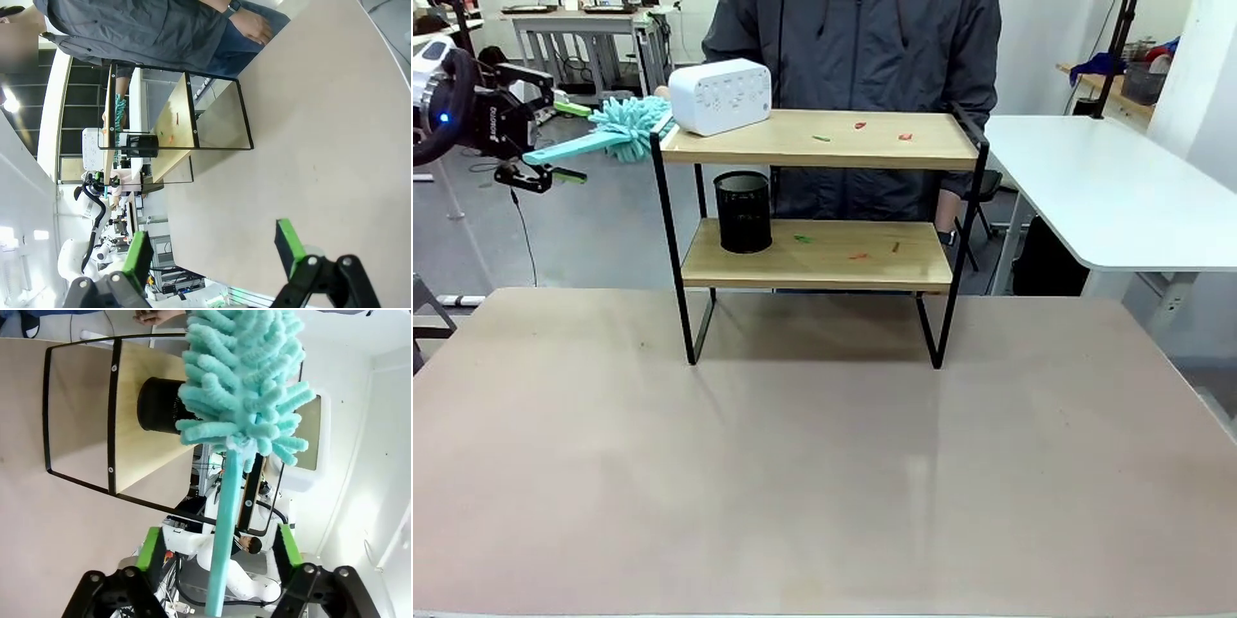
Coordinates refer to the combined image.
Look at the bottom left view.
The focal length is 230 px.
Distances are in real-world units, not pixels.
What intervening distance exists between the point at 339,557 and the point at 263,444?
11.302ft

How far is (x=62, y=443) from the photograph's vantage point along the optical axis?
364 millimetres

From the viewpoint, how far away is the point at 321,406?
26.7cm

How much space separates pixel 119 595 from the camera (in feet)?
0.286

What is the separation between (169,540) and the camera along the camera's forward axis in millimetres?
1037

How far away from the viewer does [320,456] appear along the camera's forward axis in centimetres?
24.6

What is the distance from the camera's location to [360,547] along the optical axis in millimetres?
2242

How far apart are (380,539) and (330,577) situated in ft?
8.508

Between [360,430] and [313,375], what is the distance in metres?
1.060

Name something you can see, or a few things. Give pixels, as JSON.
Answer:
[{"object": "duster", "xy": [244, 381]}]

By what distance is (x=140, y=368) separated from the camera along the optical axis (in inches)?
11.18

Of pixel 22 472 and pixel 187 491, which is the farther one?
pixel 187 491

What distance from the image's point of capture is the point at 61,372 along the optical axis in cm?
31.9

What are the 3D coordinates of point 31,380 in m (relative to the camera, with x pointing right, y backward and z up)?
(-0.263, -0.261, 0.131)

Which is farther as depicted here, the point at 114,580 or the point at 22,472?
the point at 22,472

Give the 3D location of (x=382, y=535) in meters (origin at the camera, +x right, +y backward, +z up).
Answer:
(1.821, -1.843, -0.709)

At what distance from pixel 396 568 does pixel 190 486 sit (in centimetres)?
216.3

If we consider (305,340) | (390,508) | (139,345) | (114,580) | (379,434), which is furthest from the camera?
(305,340)
